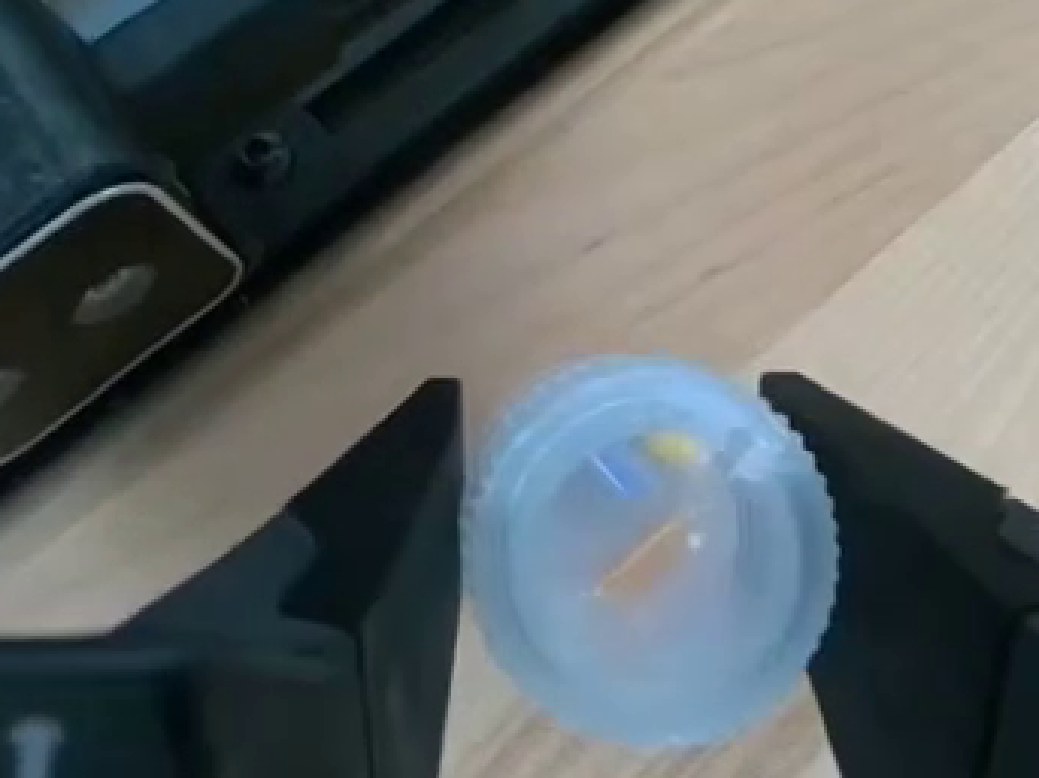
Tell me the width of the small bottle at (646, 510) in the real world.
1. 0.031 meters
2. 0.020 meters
1. 0.031 meters
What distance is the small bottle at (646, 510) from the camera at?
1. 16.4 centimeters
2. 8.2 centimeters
2. 8.2 centimeters
